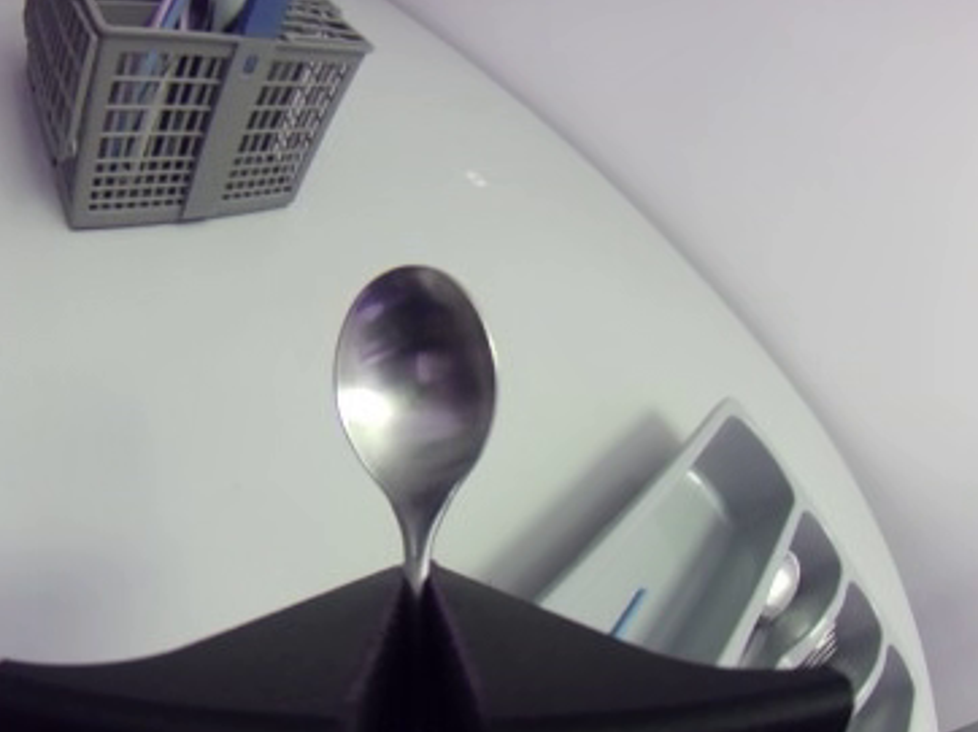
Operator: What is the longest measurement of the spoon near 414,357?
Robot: Around 53 mm.
